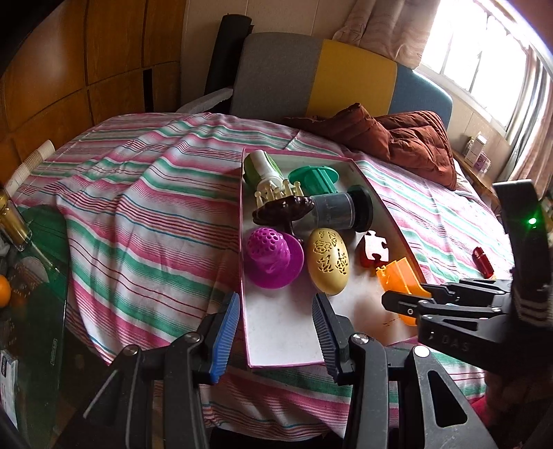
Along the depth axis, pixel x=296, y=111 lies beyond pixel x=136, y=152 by 0.535 meters.
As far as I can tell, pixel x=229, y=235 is 0.234 meters from the camera.
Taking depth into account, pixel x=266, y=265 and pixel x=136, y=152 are 0.380 meters apart.
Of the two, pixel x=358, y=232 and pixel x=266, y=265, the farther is pixel x=358, y=232.
